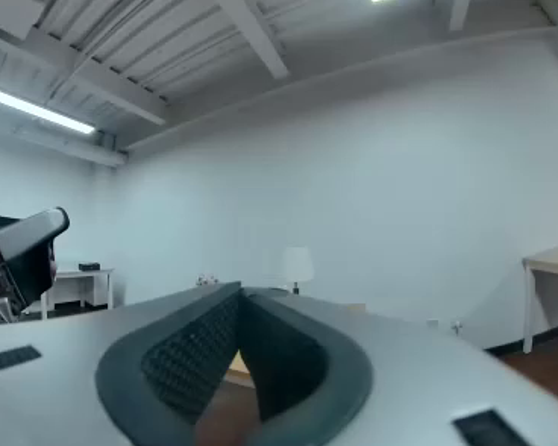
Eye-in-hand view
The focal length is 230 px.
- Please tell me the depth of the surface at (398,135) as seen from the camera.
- 1.51 m
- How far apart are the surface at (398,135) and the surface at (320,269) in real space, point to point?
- 1.12 m
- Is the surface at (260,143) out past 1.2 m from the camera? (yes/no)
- Yes
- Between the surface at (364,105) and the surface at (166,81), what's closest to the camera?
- The surface at (364,105)
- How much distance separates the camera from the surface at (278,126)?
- 1.86 m
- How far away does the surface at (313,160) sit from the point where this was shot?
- 1.77 m
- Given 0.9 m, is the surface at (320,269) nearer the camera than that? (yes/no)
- No
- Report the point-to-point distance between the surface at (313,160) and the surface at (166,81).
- 1.73 m
